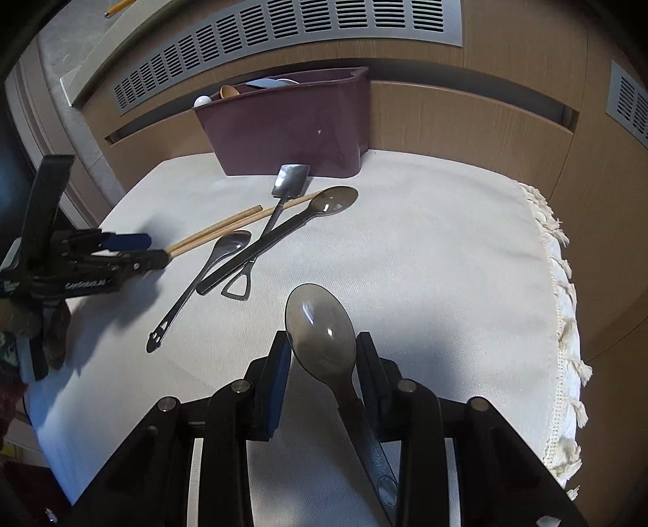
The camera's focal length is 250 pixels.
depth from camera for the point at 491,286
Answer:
It's roughly 5.8 in from the lens.
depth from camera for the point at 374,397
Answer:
It's roughly 2.9 in from the lens.
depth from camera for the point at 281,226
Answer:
It's roughly 8.2 in from the lens.
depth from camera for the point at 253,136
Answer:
It's roughly 8.9 in from the lens.
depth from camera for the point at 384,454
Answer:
It's roughly 3.7 in from the lens.
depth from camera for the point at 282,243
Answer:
It's roughly 7.8 in from the lens.
